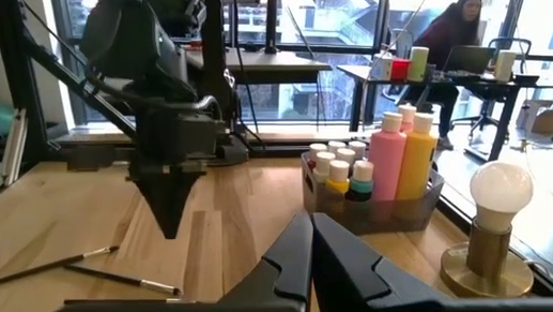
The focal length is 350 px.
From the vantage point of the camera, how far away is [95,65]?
0.287 meters

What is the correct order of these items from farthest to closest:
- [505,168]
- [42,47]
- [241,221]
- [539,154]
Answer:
[539,154]
[42,47]
[241,221]
[505,168]

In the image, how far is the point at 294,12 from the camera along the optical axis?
3486 millimetres

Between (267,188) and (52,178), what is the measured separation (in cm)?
39.2

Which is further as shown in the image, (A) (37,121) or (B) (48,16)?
(B) (48,16)

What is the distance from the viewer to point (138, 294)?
0.377 m

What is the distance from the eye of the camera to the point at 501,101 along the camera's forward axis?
3.148 metres

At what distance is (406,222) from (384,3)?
11.445 ft

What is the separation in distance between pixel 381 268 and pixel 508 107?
346.5 cm

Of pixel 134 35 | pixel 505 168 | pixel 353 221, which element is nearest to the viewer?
pixel 134 35

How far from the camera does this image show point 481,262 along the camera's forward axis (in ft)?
1.272

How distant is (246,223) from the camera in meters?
0.521

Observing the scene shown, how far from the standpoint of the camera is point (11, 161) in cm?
61.9

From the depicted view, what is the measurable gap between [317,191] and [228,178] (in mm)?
230

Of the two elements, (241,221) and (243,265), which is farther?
(241,221)

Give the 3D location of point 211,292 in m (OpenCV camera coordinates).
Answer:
(-0.073, 0.152, 0.385)

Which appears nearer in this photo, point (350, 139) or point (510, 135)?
point (350, 139)

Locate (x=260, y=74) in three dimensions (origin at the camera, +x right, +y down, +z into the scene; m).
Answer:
(-0.053, -0.272, 1.171)

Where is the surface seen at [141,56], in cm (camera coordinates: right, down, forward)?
(-11.1, -8.2, 28.9)

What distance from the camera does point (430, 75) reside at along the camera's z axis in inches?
93.55

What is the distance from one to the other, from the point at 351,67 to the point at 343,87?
80.9 centimetres

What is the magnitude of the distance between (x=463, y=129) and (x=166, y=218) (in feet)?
13.290

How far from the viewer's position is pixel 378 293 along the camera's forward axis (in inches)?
2.33
